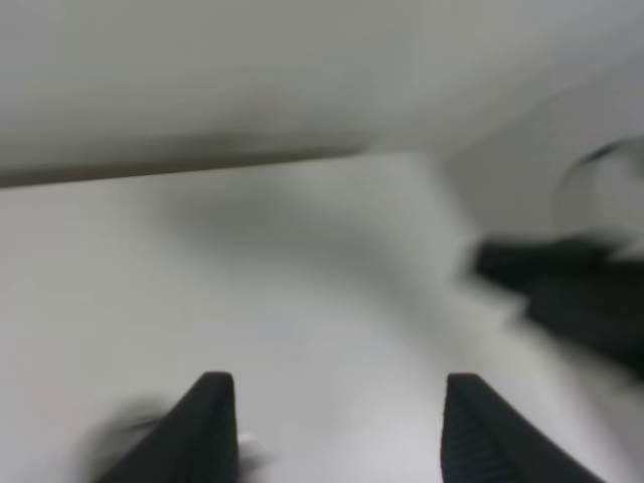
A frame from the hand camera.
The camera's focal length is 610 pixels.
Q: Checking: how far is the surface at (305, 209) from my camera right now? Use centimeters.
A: 57.1 cm
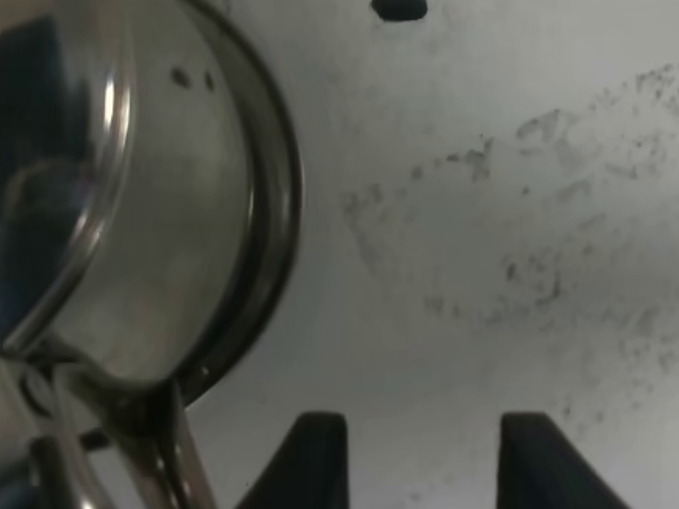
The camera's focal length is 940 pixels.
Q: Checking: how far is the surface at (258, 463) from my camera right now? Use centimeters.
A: 18.1 cm
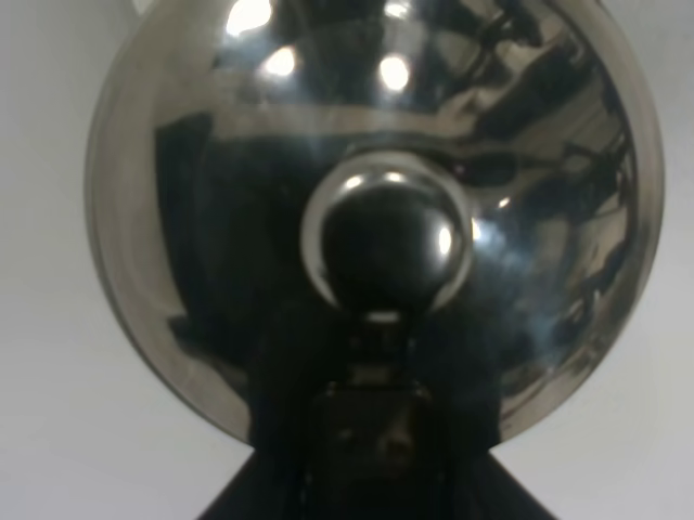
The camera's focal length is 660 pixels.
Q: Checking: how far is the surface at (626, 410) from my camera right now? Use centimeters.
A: 28.1 cm
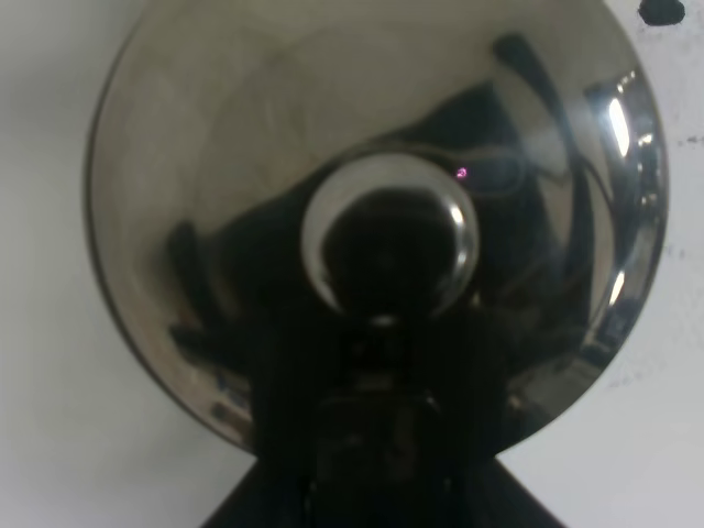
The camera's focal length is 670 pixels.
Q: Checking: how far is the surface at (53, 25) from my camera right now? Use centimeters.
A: 17.1 cm
